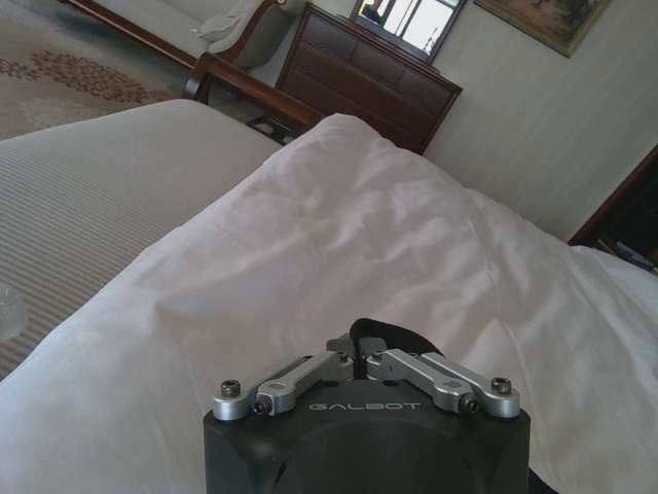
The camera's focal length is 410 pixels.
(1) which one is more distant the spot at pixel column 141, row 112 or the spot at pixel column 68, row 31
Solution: The spot at pixel column 68, row 31
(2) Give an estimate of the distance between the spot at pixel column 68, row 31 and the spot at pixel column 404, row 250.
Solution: Approximately 2976mm
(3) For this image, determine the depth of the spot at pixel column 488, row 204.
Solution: Approximately 1327mm
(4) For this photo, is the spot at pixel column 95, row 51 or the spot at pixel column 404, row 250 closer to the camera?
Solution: The spot at pixel column 404, row 250
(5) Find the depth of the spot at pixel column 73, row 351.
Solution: Approximately 261mm
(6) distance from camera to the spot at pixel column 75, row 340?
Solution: Approximately 272mm
